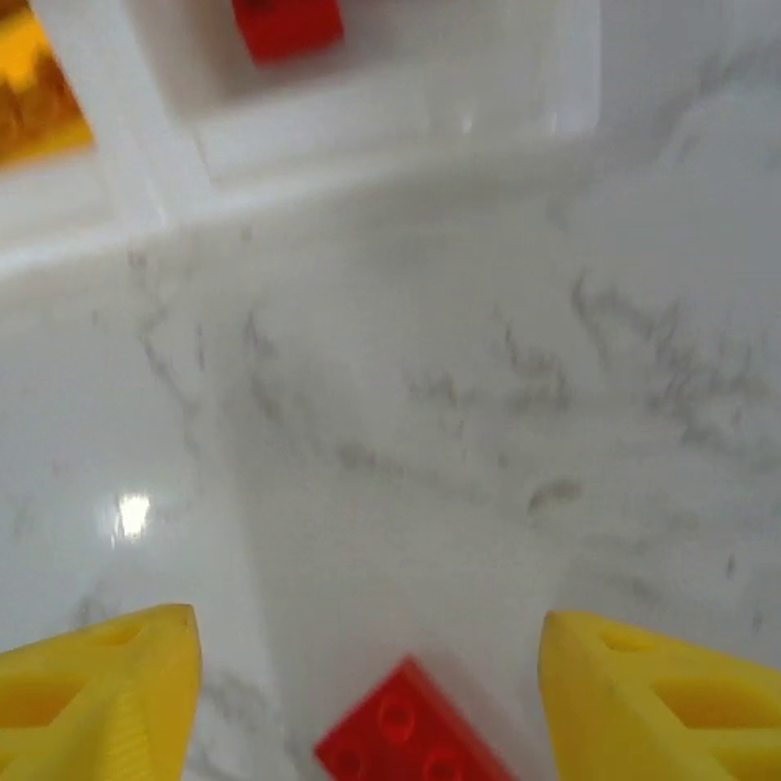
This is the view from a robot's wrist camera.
Alignment to the longer red lego at pixel x=405, y=732, two components please: lateral and vertical.

0.8 centimeters to the right, 6.8 centimeters down

depth from camera for the longer red lego at pixel x=405, y=732

about 15.6 centimeters

